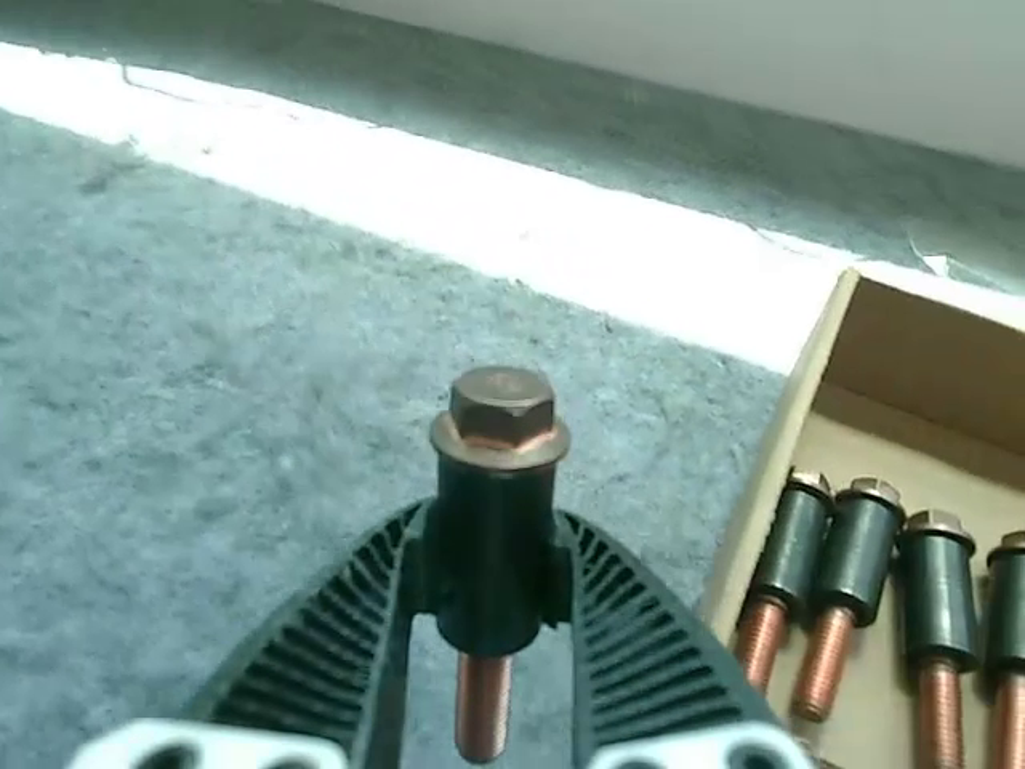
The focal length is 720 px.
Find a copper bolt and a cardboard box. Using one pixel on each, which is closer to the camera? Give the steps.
Copper bolt: at (820, 676), depth ≈ 18.7 cm
Cardboard box: at (905, 385), depth ≈ 25.5 cm
Compare the depths: 18.7 < 25.5
Answer: copper bolt
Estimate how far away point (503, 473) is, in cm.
10.2
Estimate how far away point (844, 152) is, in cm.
39.0
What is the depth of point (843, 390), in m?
0.27
